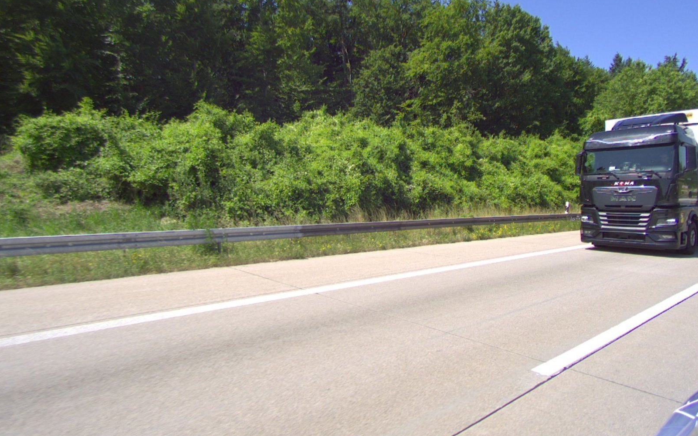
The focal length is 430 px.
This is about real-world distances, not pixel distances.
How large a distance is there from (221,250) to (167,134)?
7023 millimetres

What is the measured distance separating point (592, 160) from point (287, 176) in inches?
371

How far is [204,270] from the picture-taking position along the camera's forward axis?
863 cm

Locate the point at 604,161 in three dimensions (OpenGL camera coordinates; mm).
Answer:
(7988, 1715, -13628)

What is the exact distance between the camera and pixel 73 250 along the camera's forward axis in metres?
7.81

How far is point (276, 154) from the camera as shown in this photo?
58.8ft

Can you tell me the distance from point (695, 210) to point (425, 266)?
8016mm

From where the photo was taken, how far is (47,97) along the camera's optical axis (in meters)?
24.0

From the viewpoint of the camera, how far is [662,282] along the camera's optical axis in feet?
25.2

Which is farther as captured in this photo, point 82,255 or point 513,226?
point 513,226

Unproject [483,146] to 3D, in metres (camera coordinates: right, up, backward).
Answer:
(9.02, 4.63, -29.01)

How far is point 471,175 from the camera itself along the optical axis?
25.2 meters

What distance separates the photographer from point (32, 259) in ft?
24.4

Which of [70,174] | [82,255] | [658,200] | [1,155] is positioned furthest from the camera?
[1,155]

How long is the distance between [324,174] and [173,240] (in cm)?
859

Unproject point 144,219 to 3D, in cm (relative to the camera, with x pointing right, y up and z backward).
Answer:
(-578, -3, -1210)

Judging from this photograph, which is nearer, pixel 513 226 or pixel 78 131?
pixel 78 131

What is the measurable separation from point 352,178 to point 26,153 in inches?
432

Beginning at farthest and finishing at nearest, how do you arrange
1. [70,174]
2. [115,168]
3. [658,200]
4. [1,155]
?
1. [1,155]
2. [70,174]
3. [115,168]
4. [658,200]

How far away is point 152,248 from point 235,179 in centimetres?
494

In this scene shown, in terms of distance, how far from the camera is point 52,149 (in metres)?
14.4

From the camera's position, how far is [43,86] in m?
24.3

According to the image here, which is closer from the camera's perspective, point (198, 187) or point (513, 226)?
point (198, 187)
